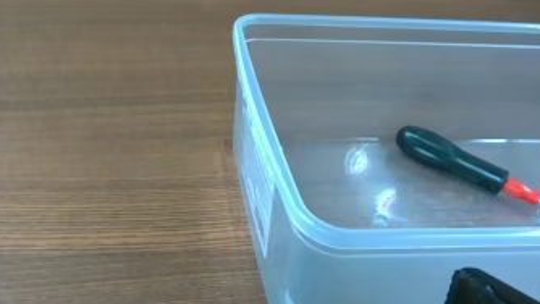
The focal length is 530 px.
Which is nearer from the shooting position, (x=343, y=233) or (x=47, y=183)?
(x=343, y=233)

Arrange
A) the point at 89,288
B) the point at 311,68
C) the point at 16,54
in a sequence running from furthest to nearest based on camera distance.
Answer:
the point at 16,54, the point at 311,68, the point at 89,288

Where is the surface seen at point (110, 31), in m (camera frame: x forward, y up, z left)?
(0.480, 0.115, 0.152)

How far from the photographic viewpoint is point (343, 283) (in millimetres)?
227

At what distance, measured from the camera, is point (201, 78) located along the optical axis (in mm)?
442

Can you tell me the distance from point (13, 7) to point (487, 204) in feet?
1.486

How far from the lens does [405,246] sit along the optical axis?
0.688 feet

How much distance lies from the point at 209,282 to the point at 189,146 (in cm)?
11.4

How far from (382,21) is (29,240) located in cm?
25.7

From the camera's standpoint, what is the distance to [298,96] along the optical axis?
1.206 ft

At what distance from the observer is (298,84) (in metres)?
0.362

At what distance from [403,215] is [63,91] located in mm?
266

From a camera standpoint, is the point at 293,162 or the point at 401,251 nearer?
the point at 401,251

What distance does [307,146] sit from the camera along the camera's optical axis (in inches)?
15.46

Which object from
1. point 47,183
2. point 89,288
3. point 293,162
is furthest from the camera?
point 293,162

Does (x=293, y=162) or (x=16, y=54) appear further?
(x=16, y=54)

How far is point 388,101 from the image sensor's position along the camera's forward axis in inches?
15.26

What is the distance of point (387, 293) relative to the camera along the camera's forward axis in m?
0.237

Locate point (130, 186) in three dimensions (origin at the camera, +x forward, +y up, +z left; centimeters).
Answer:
(33.5, -2.2, 9.1)

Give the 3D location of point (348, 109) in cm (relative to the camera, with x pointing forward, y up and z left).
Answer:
(38.5, 3.1, -5.5)

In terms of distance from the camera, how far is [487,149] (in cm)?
42.5

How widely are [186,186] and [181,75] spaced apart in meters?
0.134

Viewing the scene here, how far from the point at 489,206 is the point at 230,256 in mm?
186
